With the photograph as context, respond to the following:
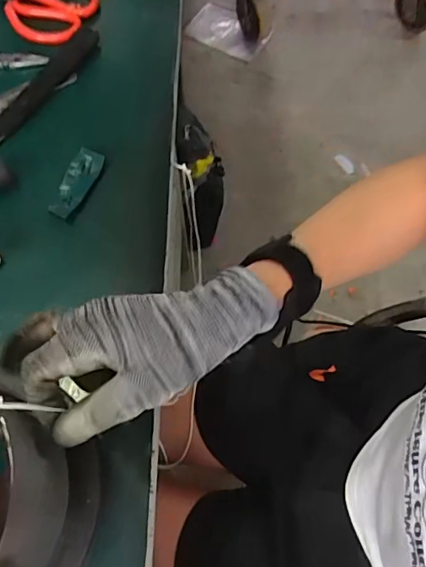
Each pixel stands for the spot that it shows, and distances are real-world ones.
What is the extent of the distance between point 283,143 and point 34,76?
848mm

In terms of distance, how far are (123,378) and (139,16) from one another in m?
0.42

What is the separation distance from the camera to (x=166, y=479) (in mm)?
580

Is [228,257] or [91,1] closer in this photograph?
[91,1]

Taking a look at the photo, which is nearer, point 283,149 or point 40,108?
point 40,108

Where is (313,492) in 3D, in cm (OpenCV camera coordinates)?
(9.6, 20.3, 46.6)

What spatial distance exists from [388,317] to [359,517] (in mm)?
289

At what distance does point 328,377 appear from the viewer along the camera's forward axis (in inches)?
20.76

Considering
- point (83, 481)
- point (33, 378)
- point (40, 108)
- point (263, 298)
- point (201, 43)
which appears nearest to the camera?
point (33, 378)

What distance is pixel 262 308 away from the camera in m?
0.29

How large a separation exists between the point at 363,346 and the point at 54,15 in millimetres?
502

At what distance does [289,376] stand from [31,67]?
1.413ft

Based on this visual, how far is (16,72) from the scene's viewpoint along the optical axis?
1.658 ft

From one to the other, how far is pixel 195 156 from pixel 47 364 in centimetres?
74.2

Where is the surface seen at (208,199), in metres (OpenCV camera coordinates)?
(-0.014, -0.209, 1.208)

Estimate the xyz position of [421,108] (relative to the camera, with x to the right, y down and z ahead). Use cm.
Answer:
(67.1, -56.3, 159.8)

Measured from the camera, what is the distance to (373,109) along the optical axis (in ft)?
5.16

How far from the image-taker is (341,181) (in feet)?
4.45

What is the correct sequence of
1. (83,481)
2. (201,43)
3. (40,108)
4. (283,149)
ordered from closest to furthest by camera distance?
(83,481) < (40,108) < (283,149) < (201,43)

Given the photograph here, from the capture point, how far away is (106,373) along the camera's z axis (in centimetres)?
28.0

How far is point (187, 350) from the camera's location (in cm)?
27.3

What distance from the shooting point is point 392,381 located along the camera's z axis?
1.631 feet

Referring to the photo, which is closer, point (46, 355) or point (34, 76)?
point (46, 355)
